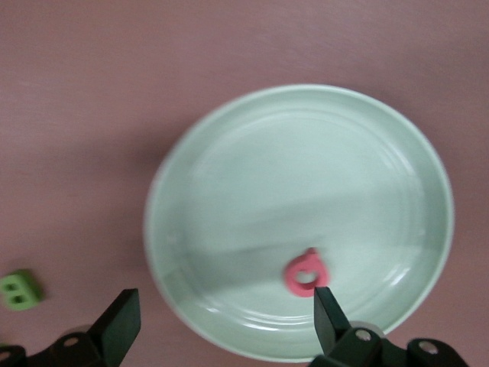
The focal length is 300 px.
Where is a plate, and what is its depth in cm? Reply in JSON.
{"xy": [294, 168], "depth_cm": 20.1}
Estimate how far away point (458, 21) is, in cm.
17.7
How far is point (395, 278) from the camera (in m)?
0.215
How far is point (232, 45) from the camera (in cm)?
18.4
